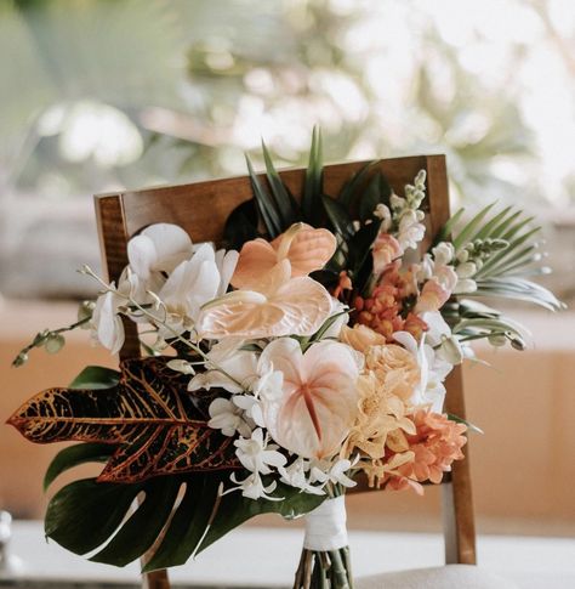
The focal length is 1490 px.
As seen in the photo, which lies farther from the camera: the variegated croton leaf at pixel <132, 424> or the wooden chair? The wooden chair
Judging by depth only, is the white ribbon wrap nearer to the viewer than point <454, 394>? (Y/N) Y
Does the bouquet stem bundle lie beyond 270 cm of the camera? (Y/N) N
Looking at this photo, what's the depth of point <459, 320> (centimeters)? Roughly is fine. 176 cm
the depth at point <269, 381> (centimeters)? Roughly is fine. 147 cm
